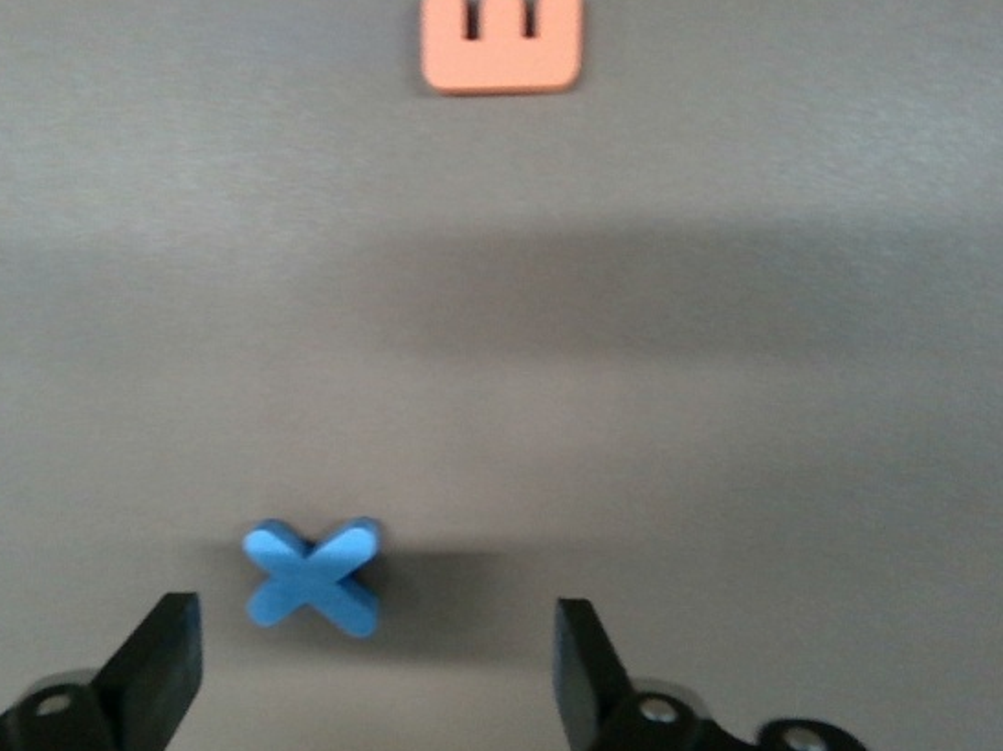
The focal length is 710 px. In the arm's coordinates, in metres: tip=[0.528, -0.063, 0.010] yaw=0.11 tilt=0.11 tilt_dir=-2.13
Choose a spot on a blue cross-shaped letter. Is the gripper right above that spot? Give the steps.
Blue cross-shaped letter: pixel (308, 574)
Going straight down, the gripper lands at: (383, 614)
Gap right in the image ≈ -0.018 m
Gap up in the image ≈ 0.012 m
Image right, in the arm's axes = (cos(yaw), sin(yaw)) = (cos(0.11), sin(0.11)) = (0.994, 0.110)
Image up, in the arm's axes = (-sin(yaw), cos(yaw)) = (-0.110, 0.994)
Move = gap right * image right + gap up * image up = -0.018 * (0.994, 0.110) + 0.012 * (-0.110, 0.994) = (-0.019, 0.010) m
Target = tip + move = (0.528, -0.063) + (-0.019, 0.010) = (0.509, -0.053) m
Length of the move = sqrt((-0.019)^2 + 0.010^2) = 0.021 m
Lined up (within 0.02 m)? 0.021 >= 0.02, so no
